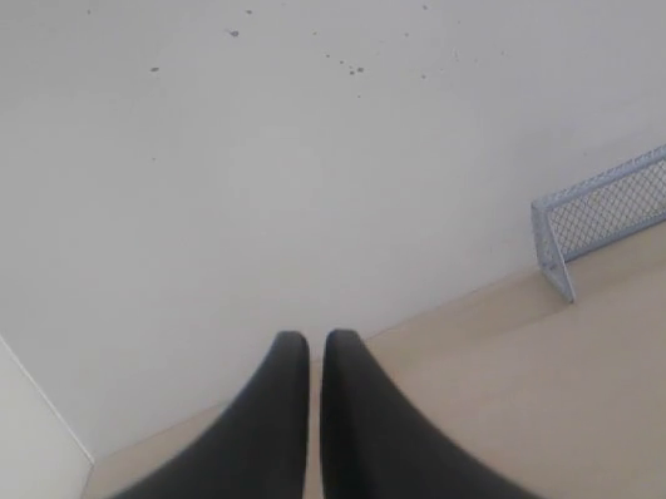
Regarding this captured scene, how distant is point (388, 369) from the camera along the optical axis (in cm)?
74.3

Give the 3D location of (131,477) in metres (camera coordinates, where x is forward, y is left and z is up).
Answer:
(0.786, 0.256, -0.288)

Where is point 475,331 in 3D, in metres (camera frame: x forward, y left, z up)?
(0.732, -0.168, -0.096)

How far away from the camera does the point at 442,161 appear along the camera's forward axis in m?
0.728

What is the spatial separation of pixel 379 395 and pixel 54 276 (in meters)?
0.734

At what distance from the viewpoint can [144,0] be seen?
2.059 feet

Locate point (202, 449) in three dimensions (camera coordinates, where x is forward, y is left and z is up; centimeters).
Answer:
(7.3, 1.5, -2.4)

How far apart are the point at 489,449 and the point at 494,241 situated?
29.0 centimetres

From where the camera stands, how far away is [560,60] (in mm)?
693

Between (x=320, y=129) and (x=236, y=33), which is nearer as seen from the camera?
(x=236, y=33)

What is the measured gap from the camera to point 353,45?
2.185 ft

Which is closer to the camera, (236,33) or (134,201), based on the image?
(236,33)

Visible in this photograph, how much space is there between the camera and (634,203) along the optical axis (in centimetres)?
75.2

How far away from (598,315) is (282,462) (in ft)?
2.155

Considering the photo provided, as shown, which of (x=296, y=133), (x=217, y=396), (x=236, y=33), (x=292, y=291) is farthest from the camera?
(x=217, y=396)

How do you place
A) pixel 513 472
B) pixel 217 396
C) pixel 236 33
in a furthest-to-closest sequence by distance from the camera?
pixel 217 396
pixel 236 33
pixel 513 472

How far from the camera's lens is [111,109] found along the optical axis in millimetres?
667

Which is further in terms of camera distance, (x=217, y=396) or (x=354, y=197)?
(x=217, y=396)

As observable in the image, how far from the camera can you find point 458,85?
27.32 inches

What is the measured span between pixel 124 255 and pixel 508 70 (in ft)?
1.615

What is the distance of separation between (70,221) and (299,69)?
317 millimetres

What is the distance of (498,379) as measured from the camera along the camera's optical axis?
643 millimetres

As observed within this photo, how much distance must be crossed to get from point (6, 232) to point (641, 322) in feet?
2.276
